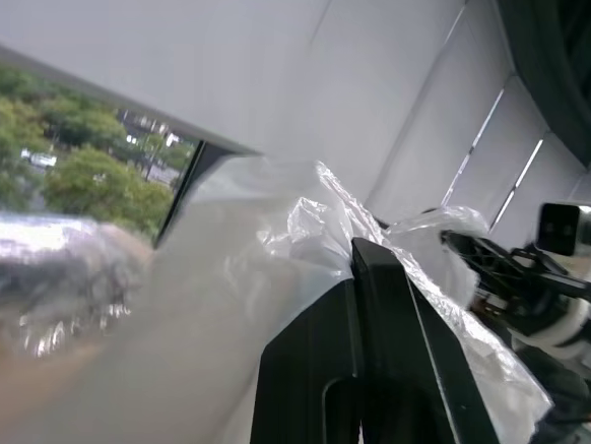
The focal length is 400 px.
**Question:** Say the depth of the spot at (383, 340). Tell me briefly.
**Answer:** 6.3 cm from the camera.

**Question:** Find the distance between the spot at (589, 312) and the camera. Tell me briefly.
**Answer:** I'd say 27.3 cm.

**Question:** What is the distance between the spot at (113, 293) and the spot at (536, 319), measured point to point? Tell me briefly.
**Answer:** Close to 43.6 cm.

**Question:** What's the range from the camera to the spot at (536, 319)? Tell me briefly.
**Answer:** Looks like 27.4 cm.

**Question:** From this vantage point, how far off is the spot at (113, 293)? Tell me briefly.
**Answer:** About 47.9 cm from the camera.

